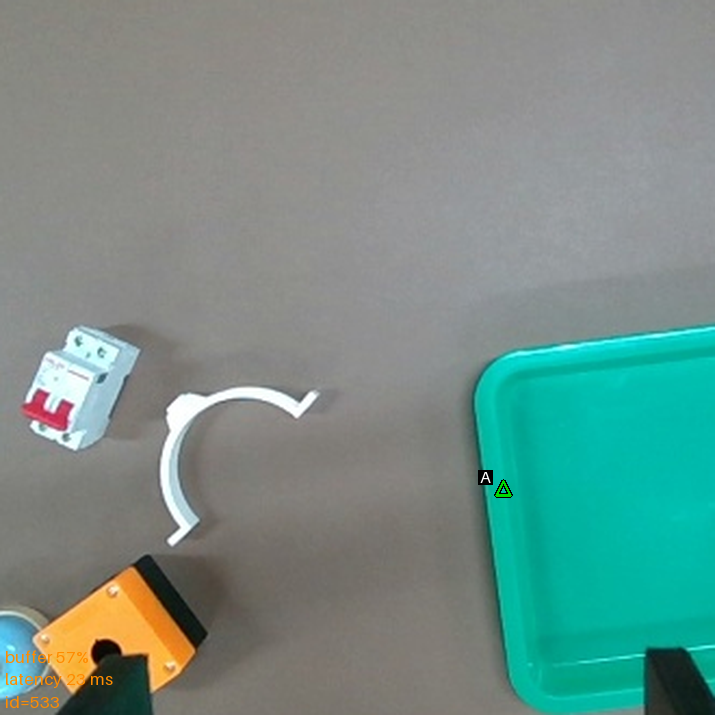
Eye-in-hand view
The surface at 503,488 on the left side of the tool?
Nope
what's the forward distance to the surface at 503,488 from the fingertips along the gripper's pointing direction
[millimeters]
423 mm
